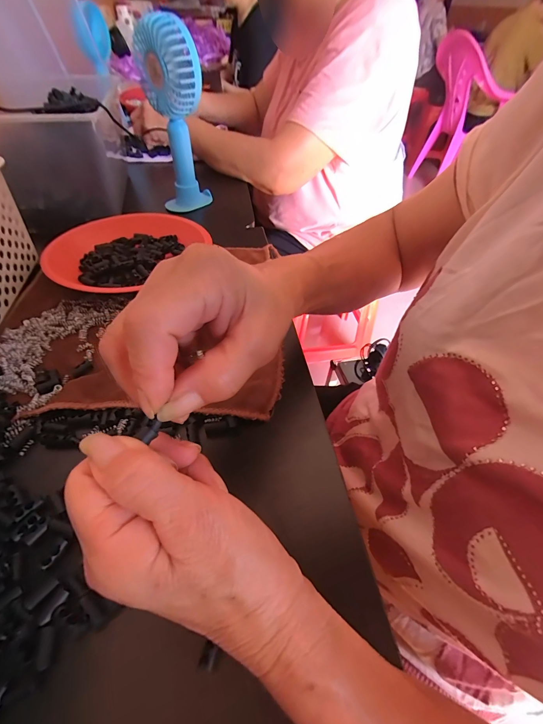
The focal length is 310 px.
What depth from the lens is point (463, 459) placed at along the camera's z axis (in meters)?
0.183

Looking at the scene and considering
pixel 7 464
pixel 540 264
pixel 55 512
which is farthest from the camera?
pixel 7 464

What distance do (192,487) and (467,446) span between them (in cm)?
15.5

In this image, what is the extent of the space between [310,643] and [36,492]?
0.730 ft

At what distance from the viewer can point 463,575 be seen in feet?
0.573

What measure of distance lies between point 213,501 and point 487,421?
0.522 ft

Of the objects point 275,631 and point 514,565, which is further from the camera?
point 514,565

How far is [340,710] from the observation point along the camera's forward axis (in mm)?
114

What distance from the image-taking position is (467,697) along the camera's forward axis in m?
0.253

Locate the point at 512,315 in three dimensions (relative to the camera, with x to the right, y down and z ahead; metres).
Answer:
(0.138, -0.026, 0.183)

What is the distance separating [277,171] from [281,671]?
67.5 centimetres

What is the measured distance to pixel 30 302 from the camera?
0.361 m

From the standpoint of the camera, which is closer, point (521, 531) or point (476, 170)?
point (521, 531)

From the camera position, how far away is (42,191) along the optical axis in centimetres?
43.7

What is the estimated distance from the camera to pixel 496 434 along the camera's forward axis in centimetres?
17.7

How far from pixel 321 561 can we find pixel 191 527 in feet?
0.886

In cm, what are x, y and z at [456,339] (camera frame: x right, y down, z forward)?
(11.9, -1.4, 20.4)

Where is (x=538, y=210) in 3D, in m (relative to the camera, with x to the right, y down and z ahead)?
(0.154, -0.087, 0.186)

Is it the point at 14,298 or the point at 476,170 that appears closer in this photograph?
the point at 476,170

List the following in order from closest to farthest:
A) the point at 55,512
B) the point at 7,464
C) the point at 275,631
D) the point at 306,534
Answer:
the point at 275,631 < the point at 55,512 < the point at 7,464 < the point at 306,534

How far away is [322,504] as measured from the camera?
354 mm

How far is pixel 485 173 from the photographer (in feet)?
0.775

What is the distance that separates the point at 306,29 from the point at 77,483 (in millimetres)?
883
